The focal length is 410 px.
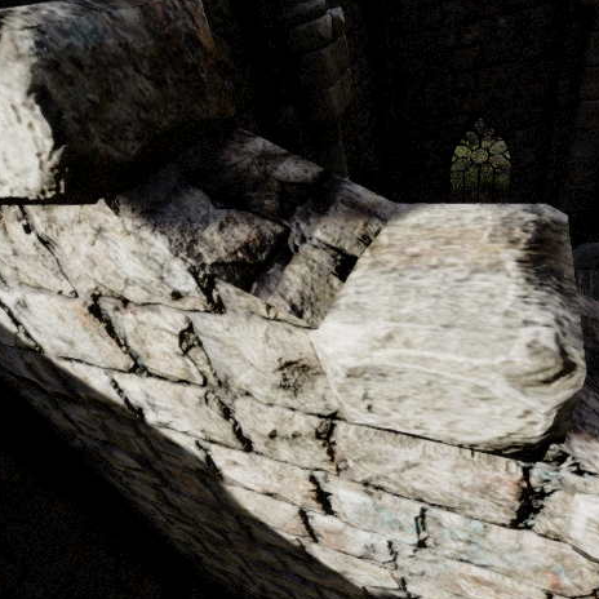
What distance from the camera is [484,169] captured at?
1535 cm

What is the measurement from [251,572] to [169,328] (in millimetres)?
3314

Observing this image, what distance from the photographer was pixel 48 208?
128 centimetres

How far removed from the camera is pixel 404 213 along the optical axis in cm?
157

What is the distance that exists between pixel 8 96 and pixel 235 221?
2.18 ft

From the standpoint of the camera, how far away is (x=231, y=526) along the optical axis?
3.01 m

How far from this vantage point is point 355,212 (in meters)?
1.53

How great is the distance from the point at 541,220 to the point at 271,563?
126 inches

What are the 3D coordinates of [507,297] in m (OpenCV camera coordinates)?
(0.56, -0.01, 1.11)

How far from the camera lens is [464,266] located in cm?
125

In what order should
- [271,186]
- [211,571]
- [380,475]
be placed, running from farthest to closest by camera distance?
[211,571] > [380,475] > [271,186]

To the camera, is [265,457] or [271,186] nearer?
[271,186]

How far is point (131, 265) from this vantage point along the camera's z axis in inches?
52.1

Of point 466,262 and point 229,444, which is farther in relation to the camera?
point 229,444

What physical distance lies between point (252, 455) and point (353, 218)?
123 cm

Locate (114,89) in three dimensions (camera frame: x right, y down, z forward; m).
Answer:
(-0.52, -0.59, 1.12)

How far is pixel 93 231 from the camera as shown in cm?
128

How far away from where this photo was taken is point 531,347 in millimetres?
966

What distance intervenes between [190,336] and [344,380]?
1.91 feet

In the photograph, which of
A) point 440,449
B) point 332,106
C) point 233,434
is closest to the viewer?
point 440,449

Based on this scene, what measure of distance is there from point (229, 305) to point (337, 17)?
18.9 feet

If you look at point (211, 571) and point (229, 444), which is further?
point (211, 571)

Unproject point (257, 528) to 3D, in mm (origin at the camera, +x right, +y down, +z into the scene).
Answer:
(-280, 1522, 2808)
